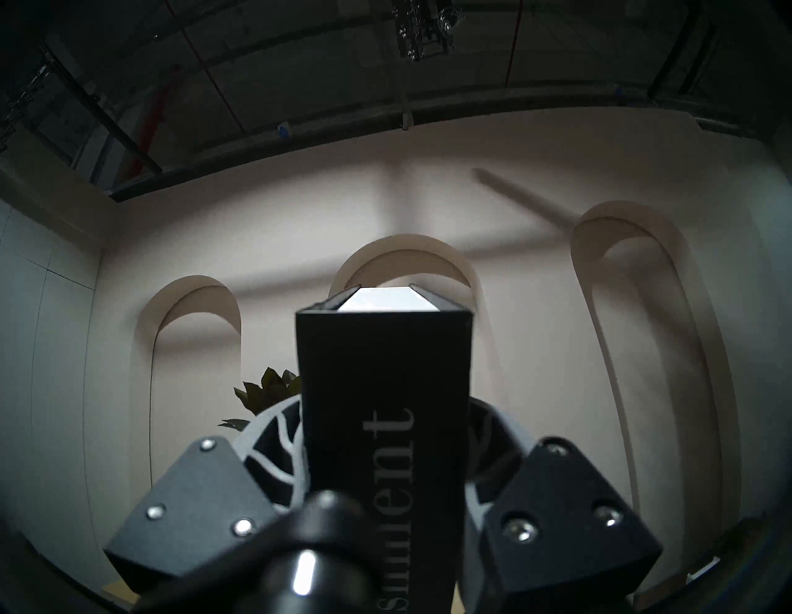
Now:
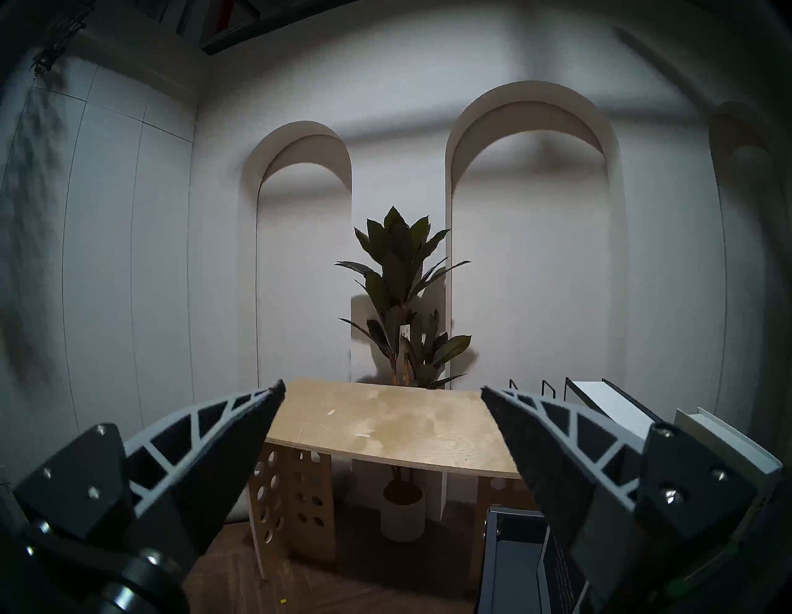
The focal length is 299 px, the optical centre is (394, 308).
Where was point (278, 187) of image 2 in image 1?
[174, 335]
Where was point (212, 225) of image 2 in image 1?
[107, 375]
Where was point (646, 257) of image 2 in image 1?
[522, 380]
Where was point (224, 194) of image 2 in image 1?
[119, 344]
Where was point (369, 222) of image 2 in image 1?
[245, 383]
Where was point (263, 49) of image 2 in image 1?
[165, 202]
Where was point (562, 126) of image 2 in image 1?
[432, 268]
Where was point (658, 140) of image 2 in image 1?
[517, 269]
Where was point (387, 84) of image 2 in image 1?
[275, 242]
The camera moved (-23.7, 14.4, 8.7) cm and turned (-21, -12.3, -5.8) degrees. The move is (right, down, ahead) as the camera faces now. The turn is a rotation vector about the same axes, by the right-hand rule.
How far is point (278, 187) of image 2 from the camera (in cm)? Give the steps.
In image 1: (174, 335)
Lens distortion: too large to triangulate
Estimated depth ≈ 192.1 cm
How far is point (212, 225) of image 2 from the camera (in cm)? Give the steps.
In image 1: (107, 375)
Lens distortion: too large to triangulate
Estimated depth ≈ 182.4 cm
